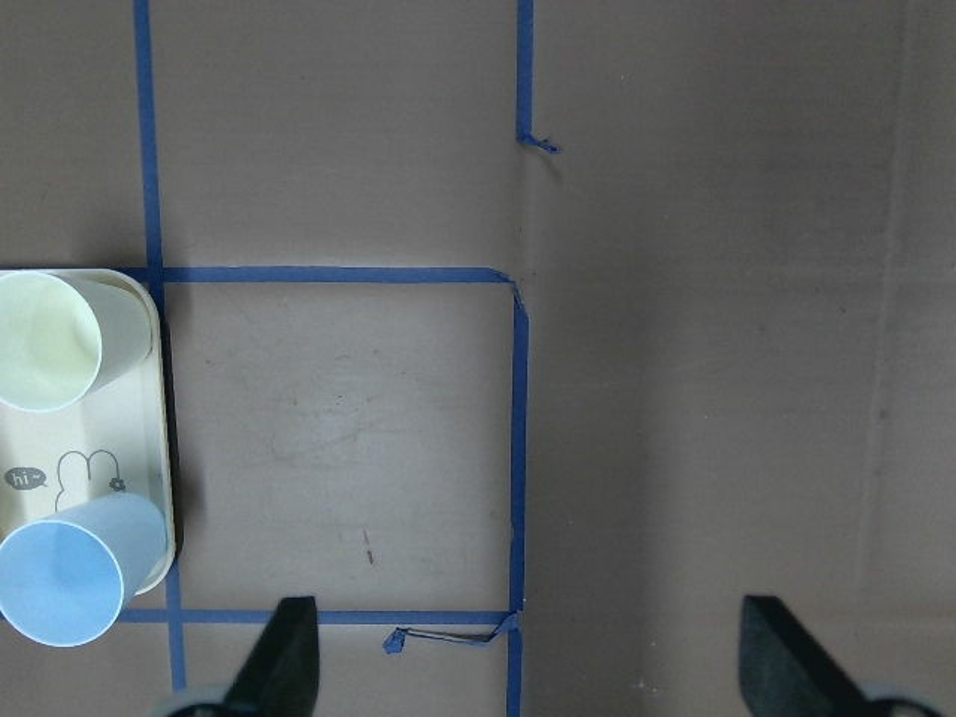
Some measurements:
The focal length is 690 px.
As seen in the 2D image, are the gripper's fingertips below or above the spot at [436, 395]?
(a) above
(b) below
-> (b) below
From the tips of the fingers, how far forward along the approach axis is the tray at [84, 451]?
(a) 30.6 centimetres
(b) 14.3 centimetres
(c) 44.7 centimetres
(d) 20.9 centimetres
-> (a) 30.6 centimetres
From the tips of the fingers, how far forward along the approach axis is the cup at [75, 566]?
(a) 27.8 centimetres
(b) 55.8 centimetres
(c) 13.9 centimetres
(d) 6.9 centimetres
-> (a) 27.8 centimetres
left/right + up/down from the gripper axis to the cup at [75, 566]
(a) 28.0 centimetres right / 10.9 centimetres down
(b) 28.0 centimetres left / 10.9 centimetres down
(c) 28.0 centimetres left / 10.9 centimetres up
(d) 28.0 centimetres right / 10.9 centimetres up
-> (b) 28.0 centimetres left / 10.9 centimetres down
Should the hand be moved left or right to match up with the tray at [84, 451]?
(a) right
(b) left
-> (b) left
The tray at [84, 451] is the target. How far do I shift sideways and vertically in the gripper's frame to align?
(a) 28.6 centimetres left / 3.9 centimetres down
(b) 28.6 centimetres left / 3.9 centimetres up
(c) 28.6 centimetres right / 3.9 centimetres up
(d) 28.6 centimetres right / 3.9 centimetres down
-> (a) 28.6 centimetres left / 3.9 centimetres down
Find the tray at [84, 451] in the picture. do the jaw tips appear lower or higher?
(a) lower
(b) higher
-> (a) lower
